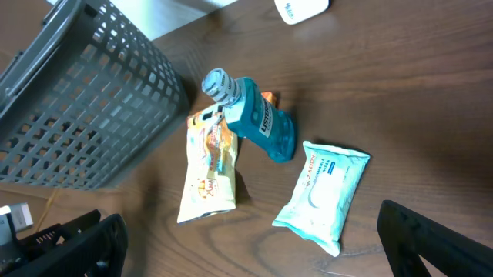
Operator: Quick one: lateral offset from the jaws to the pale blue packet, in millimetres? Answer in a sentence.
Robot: That's 81 mm to the right.
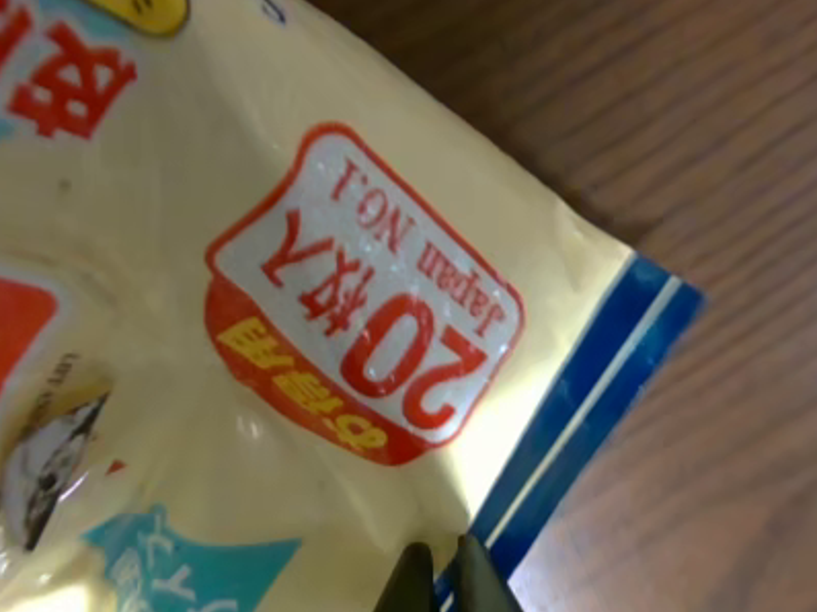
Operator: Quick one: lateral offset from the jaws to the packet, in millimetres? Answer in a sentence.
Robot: That's 33 mm to the left.
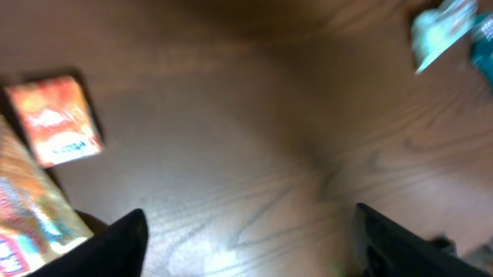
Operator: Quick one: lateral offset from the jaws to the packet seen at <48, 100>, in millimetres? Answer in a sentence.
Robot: That's 177 mm to the left.
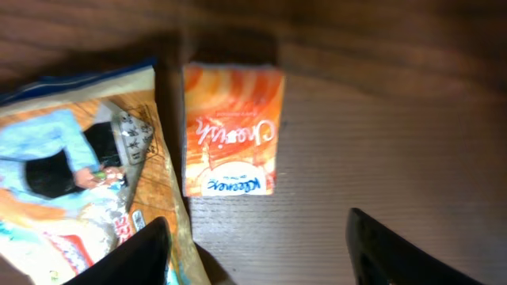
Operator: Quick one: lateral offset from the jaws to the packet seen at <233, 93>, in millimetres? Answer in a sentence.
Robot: That's 9 mm to the left.
